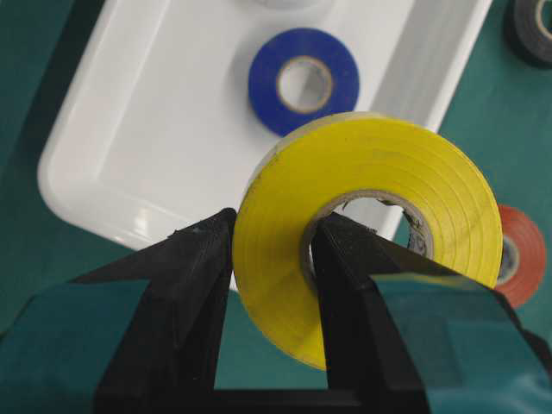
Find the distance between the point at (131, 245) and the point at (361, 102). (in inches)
11.4 in

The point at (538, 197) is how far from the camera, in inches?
15.6 in

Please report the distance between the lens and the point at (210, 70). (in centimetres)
38.8 cm

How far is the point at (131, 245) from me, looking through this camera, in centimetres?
13.2 cm

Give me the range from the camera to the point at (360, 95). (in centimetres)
39.1 cm

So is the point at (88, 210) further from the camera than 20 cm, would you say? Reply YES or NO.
YES

